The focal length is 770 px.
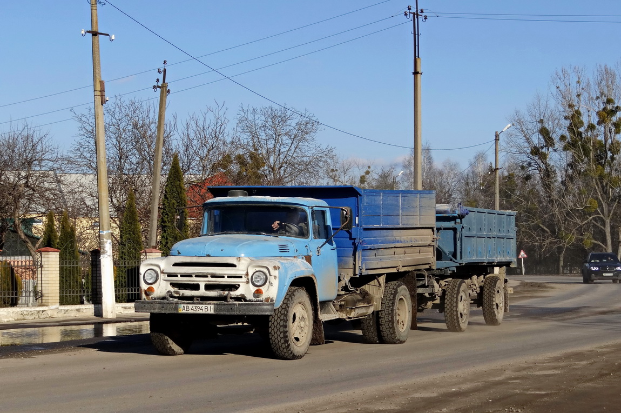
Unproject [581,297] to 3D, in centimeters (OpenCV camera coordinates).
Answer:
(999, 336, 2838)

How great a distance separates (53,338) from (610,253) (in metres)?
37.6

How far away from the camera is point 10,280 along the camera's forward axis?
1997cm

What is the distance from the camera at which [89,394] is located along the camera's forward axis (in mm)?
8148

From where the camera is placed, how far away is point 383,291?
13062 millimetres

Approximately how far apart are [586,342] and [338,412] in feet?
25.4

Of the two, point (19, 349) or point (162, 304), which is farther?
point (19, 349)

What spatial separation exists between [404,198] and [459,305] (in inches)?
125

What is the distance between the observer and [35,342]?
45.7 feet

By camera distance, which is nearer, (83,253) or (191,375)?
(191,375)

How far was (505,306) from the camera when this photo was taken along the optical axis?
18000mm

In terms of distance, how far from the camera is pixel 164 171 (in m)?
41.5

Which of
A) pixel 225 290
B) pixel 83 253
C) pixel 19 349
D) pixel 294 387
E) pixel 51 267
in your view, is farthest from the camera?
pixel 83 253

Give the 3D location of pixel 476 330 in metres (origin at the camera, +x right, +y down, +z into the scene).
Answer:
(3.50, 2.61, 16.19)

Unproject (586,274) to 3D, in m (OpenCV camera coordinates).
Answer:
(15.06, 3.72, 41.94)

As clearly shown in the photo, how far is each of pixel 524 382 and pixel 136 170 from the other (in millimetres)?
31222

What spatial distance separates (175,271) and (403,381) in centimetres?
348

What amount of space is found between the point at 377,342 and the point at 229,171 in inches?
1068

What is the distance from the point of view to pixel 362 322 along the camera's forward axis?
43.1 feet

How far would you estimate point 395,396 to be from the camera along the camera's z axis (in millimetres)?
8023

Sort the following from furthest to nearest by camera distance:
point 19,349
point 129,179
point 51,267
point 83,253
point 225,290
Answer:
point 129,179, point 83,253, point 51,267, point 19,349, point 225,290

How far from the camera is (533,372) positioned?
9.76 m

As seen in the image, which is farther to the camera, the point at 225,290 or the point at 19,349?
the point at 19,349
